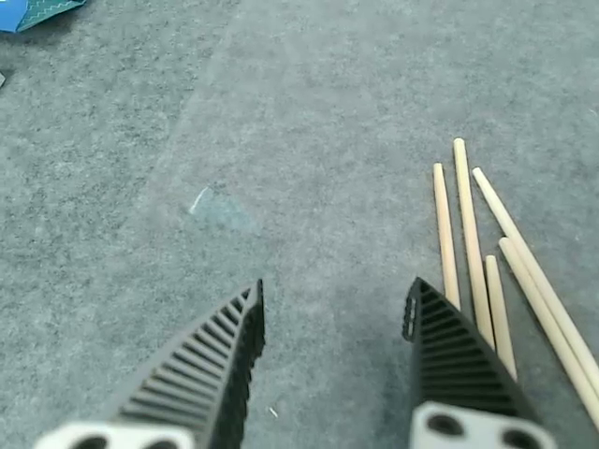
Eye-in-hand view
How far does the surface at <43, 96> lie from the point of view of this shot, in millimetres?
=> 305 millimetres
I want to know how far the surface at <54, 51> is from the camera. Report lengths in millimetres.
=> 330 millimetres
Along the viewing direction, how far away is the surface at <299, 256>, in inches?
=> 8.4 inches
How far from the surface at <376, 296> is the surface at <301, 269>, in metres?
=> 0.039 metres
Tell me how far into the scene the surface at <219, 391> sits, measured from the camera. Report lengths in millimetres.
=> 85 millimetres
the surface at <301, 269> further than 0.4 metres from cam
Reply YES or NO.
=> NO
